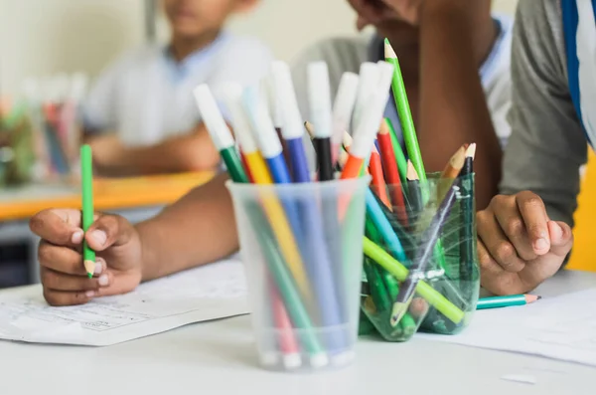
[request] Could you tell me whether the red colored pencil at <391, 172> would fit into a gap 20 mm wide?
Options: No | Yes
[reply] Yes
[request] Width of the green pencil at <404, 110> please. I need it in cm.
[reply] 0.7 cm
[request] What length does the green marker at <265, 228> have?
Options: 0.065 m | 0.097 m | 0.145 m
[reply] 0.145 m
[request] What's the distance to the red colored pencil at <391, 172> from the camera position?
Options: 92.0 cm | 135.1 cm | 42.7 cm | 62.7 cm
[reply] 62.7 cm
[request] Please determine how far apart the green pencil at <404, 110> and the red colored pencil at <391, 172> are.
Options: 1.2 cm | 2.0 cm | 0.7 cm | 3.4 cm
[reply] 3.4 cm
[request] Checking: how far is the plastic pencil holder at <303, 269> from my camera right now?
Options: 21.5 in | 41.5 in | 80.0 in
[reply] 21.5 in
